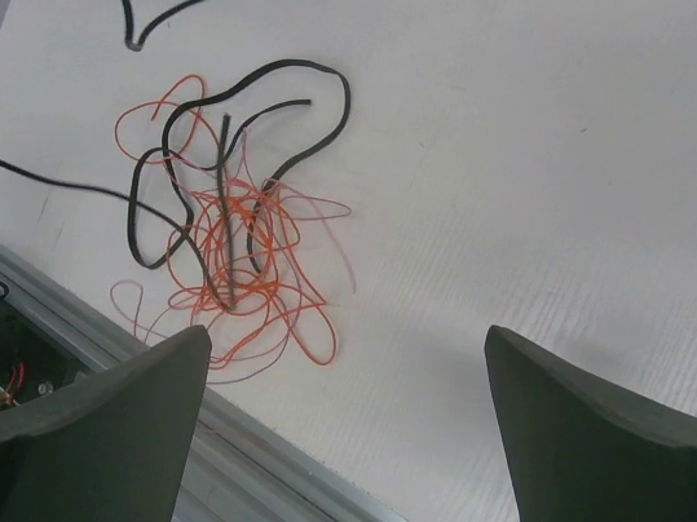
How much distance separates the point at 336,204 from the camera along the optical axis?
0.364m

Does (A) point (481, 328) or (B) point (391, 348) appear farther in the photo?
(B) point (391, 348)

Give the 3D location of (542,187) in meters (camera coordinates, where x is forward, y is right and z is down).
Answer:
(0.301, 0.115, -0.043)

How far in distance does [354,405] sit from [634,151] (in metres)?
0.226

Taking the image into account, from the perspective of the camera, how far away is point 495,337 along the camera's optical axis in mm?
143

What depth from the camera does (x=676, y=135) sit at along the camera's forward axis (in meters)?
0.274

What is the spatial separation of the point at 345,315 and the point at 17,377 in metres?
0.357

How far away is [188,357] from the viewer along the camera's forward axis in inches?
5.15

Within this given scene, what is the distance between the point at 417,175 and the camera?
1.113 ft

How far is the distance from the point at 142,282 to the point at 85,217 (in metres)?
0.108

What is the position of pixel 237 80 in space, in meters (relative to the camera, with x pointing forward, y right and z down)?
(0.427, -0.093, -0.150)

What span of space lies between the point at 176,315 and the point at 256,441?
12.6 cm

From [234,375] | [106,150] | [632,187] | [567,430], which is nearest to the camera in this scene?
[567,430]

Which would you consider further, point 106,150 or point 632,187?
point 106,150

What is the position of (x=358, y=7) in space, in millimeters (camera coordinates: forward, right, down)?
(383, 8, -189)

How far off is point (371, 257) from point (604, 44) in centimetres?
18.8

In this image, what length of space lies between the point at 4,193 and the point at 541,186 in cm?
56.3

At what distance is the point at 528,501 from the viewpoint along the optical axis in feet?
0.370

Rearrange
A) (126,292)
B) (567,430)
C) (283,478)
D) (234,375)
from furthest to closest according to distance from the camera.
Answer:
(126,292) → (234,375) → (283,478) → (567,430)

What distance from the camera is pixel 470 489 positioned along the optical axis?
0.290m

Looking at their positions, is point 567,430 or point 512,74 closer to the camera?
point 567,430

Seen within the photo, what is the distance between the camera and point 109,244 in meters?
0.467

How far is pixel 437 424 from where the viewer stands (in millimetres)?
305
